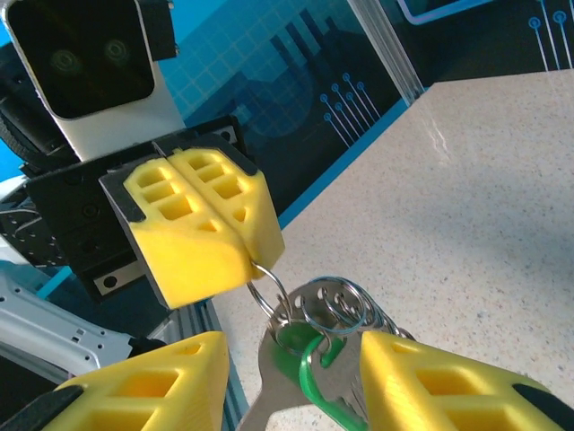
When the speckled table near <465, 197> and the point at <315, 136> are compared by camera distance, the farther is the point at <315, 136>.
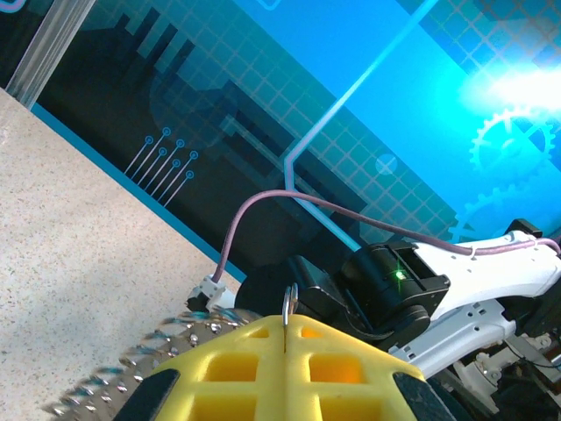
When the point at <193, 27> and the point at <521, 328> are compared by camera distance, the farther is the point at <193, 27>.
